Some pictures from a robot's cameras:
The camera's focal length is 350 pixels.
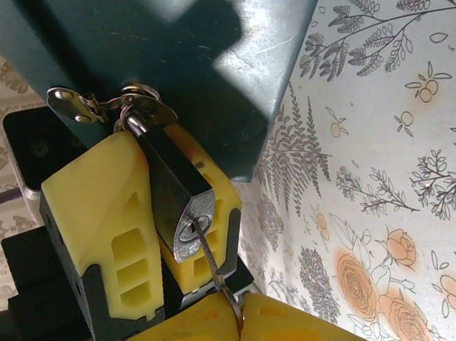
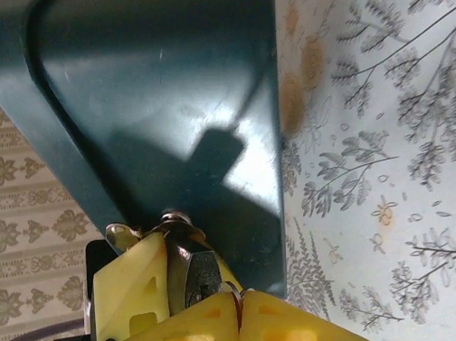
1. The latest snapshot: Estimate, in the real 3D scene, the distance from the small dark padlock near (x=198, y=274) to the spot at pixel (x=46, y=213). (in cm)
75.3 centimeters
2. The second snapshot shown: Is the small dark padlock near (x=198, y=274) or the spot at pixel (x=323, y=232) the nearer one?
the small dark padlock near (x=198, y=274)
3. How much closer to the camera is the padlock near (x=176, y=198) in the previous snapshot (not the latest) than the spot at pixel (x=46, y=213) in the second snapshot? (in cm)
66.4 centimeters
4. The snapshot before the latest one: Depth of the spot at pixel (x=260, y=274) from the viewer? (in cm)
41.9 centimeters
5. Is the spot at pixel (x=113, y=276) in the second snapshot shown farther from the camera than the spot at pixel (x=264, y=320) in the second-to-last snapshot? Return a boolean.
true
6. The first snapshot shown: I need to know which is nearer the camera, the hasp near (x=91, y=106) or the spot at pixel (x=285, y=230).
the hasp near (x=91, y=106)
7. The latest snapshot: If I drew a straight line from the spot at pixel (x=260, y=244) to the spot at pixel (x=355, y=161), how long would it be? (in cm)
6.6 centimeters
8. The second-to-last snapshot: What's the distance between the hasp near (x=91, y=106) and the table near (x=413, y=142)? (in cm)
11.4 centimeters
